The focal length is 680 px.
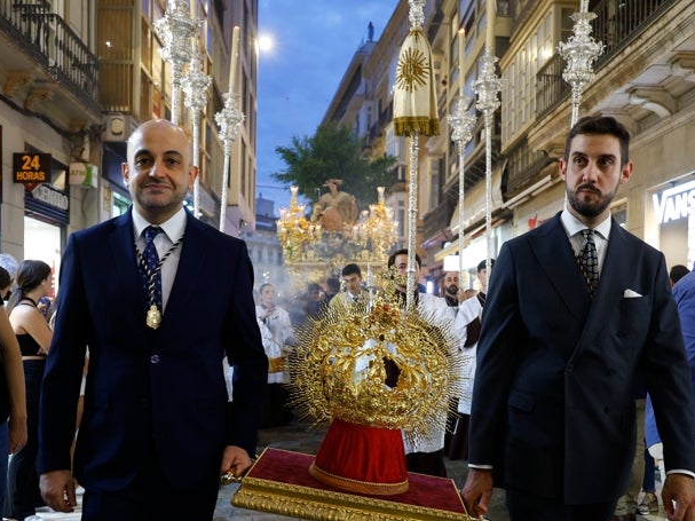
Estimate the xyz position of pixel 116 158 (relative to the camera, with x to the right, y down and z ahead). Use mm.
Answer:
(-4436, -1954, 12980)

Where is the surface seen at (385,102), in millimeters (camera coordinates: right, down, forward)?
(2570, -10741, 45927)

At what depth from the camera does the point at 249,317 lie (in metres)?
2.33

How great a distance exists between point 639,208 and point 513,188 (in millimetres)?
7418

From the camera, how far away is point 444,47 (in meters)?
28.1

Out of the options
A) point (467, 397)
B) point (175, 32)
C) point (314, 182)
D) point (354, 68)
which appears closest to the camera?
point (175, 32)

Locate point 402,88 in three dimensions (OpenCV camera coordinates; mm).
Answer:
(377, -1176, 4627)

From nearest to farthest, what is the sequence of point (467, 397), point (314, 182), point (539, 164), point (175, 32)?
point (175, 32) < point (467, 397) < point (539, 164) < point (314, 182)

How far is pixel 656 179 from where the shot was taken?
961 centimetres

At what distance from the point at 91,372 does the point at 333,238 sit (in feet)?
57.6

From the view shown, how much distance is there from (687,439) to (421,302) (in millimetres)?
2711

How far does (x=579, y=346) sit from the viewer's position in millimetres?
2071

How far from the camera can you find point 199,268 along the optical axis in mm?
2250

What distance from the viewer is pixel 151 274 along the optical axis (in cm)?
222

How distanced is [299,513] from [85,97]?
32.9 ft

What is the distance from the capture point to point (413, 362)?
8.70 ft

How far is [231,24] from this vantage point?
1130 inches

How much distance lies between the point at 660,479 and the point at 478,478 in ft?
15.7

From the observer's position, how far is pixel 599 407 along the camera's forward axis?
2.08 meters

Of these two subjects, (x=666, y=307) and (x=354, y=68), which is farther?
(x=354, y=68)

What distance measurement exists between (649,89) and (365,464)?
27.0ft

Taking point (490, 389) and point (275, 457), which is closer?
point (490, 389)

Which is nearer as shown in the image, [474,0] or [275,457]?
[275,457]
